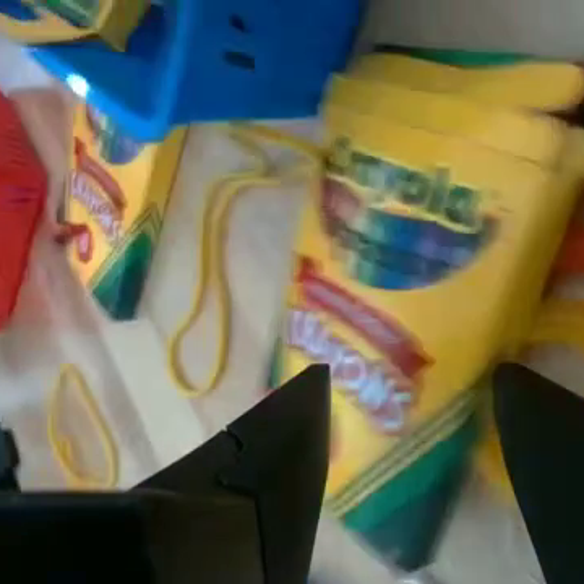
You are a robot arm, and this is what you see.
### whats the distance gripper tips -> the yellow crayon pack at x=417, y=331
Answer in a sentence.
The fingertips are 1.1cm from the yellow crayon pack at x=417, y=331.

